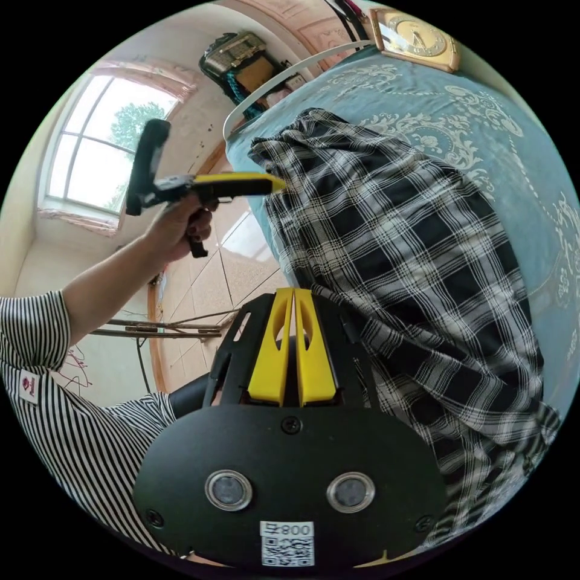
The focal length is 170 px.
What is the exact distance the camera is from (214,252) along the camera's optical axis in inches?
52.25

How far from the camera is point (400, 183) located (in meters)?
0.169

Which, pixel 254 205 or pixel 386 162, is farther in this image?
pixel 254 205

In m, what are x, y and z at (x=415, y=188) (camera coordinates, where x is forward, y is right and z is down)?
(0.157, 0.158, -0.136)

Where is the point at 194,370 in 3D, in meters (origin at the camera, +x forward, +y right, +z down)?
(1.381, -0.944, 0.733)

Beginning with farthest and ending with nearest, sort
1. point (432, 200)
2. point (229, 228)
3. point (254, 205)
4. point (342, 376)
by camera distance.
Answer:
point (229, 228) > point (254, 205) > point (432, 200) > point (342, 376)

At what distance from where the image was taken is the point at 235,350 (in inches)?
2.91

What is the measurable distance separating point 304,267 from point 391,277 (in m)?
0.117

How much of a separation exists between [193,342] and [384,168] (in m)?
1.747

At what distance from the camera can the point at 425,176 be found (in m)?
0.148

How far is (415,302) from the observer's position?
0.525ft

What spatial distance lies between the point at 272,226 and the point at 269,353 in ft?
0.808

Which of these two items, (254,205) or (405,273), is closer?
(405,273)

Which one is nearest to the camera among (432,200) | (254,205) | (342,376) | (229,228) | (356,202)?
(342,376)

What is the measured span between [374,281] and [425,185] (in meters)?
0.150

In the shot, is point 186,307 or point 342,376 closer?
point 342,376

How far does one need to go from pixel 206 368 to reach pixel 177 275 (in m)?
1.220

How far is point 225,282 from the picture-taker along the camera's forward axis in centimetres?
118.1

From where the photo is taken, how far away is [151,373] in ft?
6.287

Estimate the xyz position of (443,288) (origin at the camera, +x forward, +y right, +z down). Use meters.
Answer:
(0.142, 0.165, -0.006)

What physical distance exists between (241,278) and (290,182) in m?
0.895

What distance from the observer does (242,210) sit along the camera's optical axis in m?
1.183

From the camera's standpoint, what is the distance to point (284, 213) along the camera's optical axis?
261 millimetres
